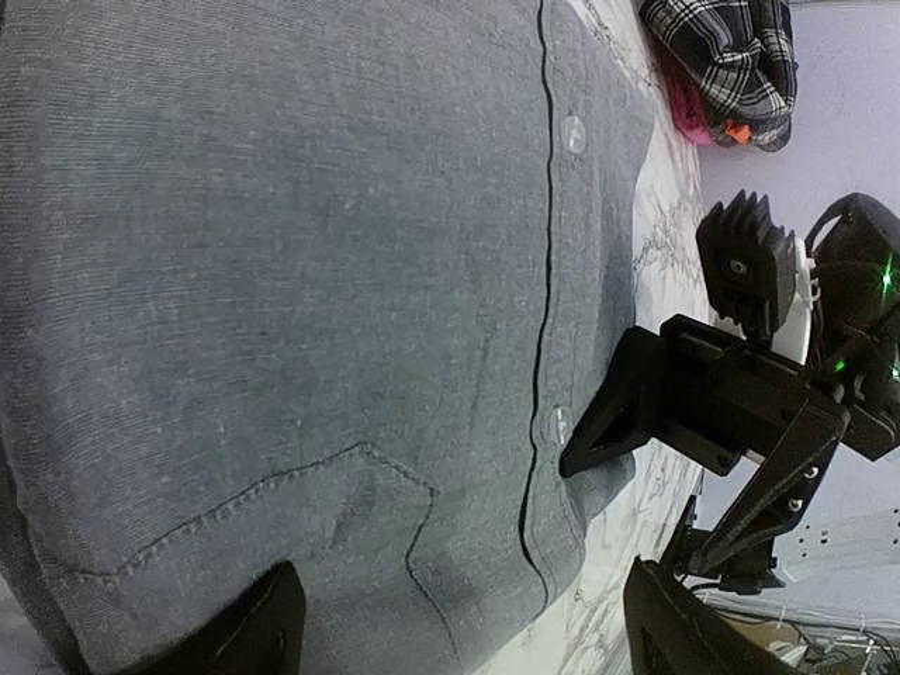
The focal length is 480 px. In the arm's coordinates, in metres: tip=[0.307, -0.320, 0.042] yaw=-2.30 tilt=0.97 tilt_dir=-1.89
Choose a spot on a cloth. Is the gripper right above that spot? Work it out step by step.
Cloth: pixel (317, 294)
Spot straight below the gripper: (377, 556)
Error right in the picture ≈ -0.016 m
Error up in the picture ≈ 0.065 m
Picture right, in the arm's axes = (cos(yaw), sin(yaw)) = (cos(-2.30), sin(-2.30)) = (-0.666, -0.746)
Picture up, in the arm's axes = (-sin(yaw), cos(yaw)) = (0.746, -0.666)
Move = error right × picture right + error up × picture up = -0.016 × (-0.666, -0.746) + 0.065 × (0.746, -0.666) = (0.059, -0.031) m
Goal = tip + move = (0.307, -0.320) + (0.059, -0.031) = (0.366, -0.351) m
Length of the move = √(0.059² + (-0.031)²) = 0.067 m
Lined up (within 0.02 m)? 0.067 ≥ 0.02, so no
